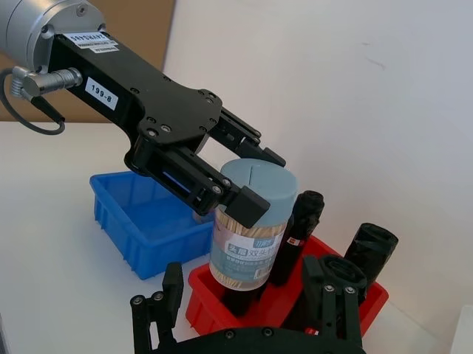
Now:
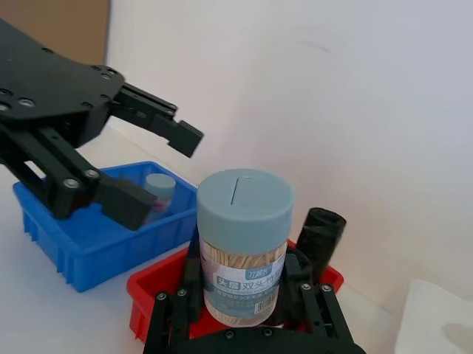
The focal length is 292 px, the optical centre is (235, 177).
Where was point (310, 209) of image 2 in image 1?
[362, 224]
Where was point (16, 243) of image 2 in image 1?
[89, 229]
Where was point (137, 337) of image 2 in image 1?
[192, 326]
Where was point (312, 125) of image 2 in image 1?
[366, 140]
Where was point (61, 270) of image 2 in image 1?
[127, 257]
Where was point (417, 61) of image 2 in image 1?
out of view
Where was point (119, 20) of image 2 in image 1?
[180, 27]
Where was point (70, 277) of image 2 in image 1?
[135, 265]
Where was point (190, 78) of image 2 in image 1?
[245, 86]
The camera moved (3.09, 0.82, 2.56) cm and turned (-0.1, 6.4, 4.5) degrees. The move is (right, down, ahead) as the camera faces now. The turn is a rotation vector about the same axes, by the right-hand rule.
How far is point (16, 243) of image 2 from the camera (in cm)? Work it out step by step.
In image 1: (89, 229)
Lens distortion: small
Without the rotation = (89, 229) rotated by (0.1, -6.4, -4.5) degrees = (51, 245)
Shift in x = 51 - 16 = 35 px
Pixels from centre = 51 - 235 = -184 px
Depth = (focal length × move right - pixels from centre × move ahead) / shift = (292 × 3.09 - (-184) × 2.56) / 35 = (902.28 - (-471.04)) / 35 = 1373.32 / 35 = 39.2 cm
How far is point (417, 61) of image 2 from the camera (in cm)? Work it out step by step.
In image 1: out of view, so can't triangulate
Depth by eye ≈ 38.8 cm
